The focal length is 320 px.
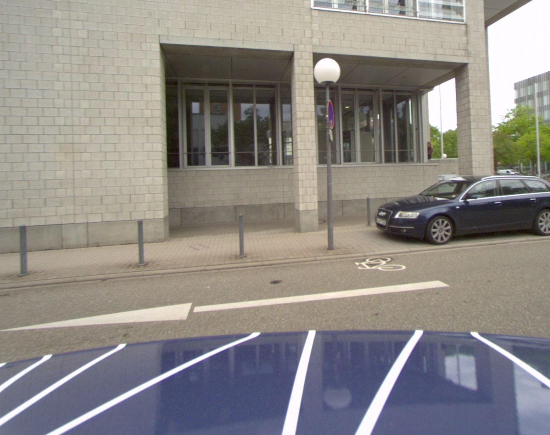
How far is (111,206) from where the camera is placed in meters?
7.81

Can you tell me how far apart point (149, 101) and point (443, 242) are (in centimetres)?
738

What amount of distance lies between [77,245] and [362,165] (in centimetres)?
891

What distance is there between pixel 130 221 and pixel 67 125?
2.52 m

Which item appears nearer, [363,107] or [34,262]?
[34,262]

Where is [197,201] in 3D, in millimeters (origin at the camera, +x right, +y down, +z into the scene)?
(-2382, -556, 10552)

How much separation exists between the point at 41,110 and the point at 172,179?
12.3 feet

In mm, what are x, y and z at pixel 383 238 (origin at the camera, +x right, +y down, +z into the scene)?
(2838, 521, 7990)

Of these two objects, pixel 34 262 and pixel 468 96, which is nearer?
pixel 34 262

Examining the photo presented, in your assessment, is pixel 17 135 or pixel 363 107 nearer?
pixel 17 135

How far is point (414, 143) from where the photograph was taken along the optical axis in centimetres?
1183

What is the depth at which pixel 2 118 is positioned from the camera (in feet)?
24.0

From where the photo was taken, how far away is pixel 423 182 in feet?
37.4

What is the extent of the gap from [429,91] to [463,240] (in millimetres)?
7172

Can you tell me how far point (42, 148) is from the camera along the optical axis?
24.5 feet

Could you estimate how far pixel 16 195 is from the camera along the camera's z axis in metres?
7.55

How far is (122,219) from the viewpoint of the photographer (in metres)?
7.85

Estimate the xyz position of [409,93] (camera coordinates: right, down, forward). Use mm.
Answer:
(5269, -4808, 11253)

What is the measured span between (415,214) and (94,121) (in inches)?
294

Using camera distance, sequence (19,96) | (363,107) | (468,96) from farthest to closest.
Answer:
(363,107) > (468,96) > (19,96)

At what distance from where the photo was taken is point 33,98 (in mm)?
7291

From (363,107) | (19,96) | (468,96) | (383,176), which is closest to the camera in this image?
(19,96)

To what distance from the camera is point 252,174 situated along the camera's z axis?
418 inches
